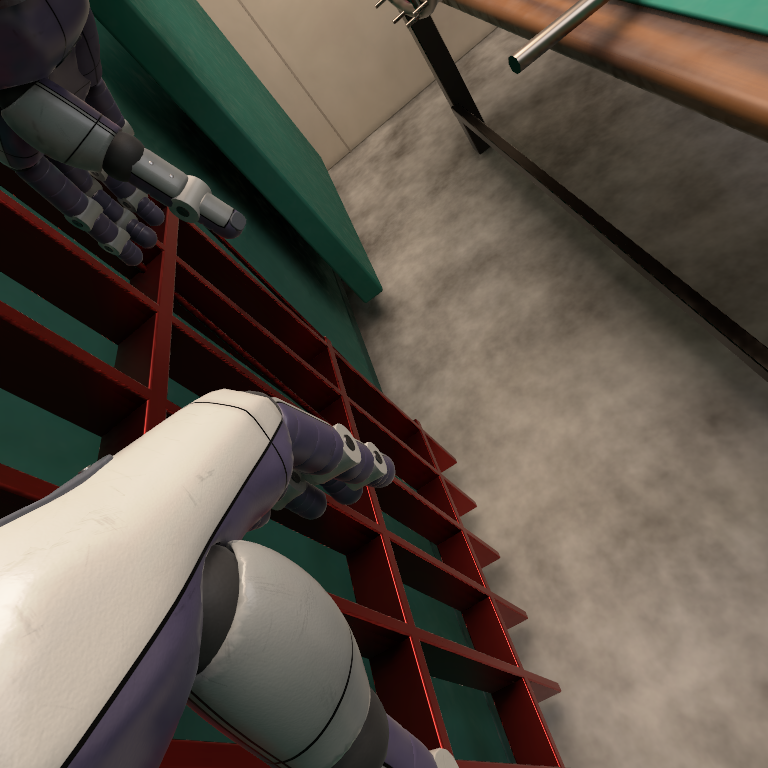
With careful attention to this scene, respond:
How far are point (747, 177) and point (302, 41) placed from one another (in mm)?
1925

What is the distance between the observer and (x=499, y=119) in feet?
6.817

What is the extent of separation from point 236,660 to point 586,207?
53.01 inches

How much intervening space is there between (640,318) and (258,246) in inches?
39.61

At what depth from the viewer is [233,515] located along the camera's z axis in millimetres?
102

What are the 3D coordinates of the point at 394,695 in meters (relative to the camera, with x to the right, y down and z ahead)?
(0.011, 0.327, 0.551)

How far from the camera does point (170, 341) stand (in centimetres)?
51.7

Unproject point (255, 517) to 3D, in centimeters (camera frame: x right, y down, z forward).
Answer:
(-2.8, 3.0, 11.6)

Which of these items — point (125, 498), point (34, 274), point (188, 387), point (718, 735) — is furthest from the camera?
point (718, 735)

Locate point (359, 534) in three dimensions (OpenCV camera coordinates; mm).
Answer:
(-31, 188, 655)

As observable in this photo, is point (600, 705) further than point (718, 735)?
Yes

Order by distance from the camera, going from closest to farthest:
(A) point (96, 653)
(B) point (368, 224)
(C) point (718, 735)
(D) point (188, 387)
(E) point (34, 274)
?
1. (A) point (96, 653)
2. (E) point (34, 274)
3. (D) point (188, 387)
4. (C) point (718, 735)
5. (B) point (368, 224)

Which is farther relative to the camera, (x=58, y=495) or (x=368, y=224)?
(x=368, y=224)

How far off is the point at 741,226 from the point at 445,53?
1.100 metres

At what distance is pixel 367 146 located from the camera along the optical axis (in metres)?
2.638

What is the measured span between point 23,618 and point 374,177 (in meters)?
2.553

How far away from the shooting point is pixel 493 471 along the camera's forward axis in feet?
4.177

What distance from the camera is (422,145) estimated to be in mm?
2322

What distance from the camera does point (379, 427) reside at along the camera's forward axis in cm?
92.6

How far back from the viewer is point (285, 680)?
0.091 m

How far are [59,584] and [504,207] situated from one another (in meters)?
1.871

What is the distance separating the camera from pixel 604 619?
3.211ft

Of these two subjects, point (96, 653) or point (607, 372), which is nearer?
point (96, 653)
